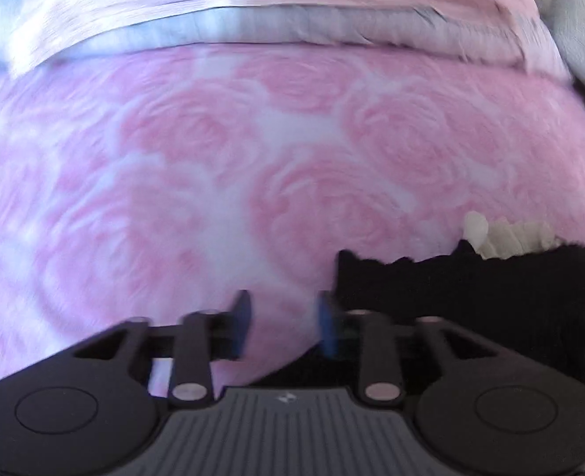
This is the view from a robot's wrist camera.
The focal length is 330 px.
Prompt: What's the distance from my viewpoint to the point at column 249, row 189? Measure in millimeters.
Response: 227

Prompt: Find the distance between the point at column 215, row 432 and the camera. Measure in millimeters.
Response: 52

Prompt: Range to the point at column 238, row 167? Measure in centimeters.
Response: 23.8

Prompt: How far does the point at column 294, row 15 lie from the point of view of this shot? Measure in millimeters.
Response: 322

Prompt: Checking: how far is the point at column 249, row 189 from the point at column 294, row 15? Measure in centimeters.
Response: 24.6

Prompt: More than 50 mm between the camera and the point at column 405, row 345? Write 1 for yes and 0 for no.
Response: 1

